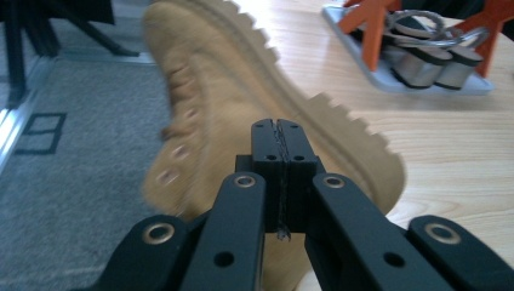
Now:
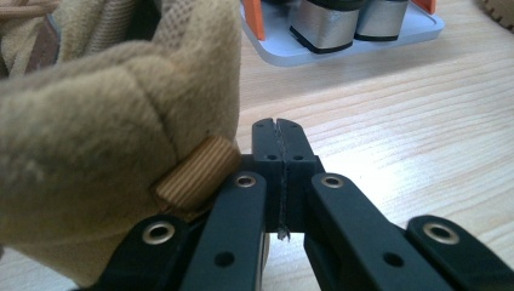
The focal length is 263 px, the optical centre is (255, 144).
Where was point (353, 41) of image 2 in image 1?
[431, 85]
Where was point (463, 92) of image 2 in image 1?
[502, 133]
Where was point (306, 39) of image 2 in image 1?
[403, 77]
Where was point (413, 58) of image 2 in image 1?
[469, 105]
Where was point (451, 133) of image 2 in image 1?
[492, 154]
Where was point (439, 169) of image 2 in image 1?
[483, 171]
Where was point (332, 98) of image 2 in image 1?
[416, 117]
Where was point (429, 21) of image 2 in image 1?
[483, 83]
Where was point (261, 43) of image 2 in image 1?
[372, 73]
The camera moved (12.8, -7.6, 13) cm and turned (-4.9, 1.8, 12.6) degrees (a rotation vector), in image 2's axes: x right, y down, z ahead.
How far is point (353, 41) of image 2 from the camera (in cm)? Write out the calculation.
Same point in image 1: (431, 85)
Lens distortion: small
Corrected for the turn = (431, 85) rotated by (4.9, -1.8, -12.6) degrees = (405, 26)
Disparity in x = 405 - 353 = 52 px
Pixels from centre = 405 - 255 = 150 px
Depth = (focal length × move right - pixels from centre × move ahead) / disparity = (263 × 12.8 - 150 × 13) / 52 = (3366.4 - 1950) / 52 = 1416.4 / 52 = 27.2 cm
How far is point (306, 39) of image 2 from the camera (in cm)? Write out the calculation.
Same point in image 1: (403, 77)
Lens distortion: small
Corrected for the turn = (403, 77) rotated by (4.9, -1.8, -12.6) degrees = (376, 23)
Disparity in x = 376 - 306 = 70 px
Pixels from centre = 376 - 255 = 121 px
Depth = (focal length × move right - pixels from centre × move ahead) / disparity = (263 × 12.8 - 121 × 13) / 70 = (3366.4 - 1573) / 70 = 1793.4 / 70 = 25.6 cm
